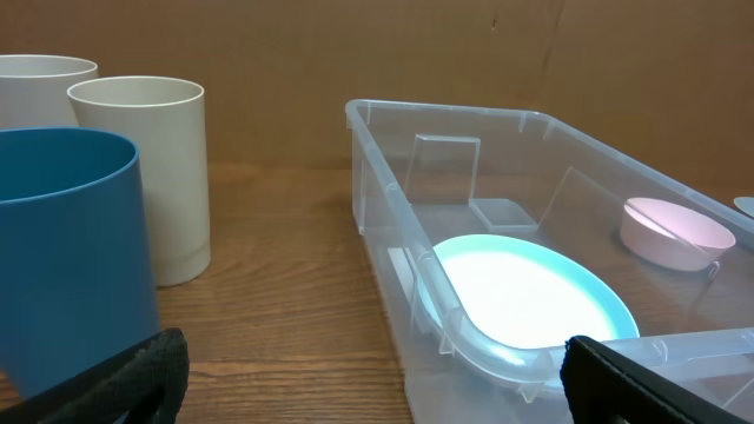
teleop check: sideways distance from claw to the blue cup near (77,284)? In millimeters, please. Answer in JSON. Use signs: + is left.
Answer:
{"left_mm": 149}
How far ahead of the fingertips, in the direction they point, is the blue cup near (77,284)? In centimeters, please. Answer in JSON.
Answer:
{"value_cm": 8.2}
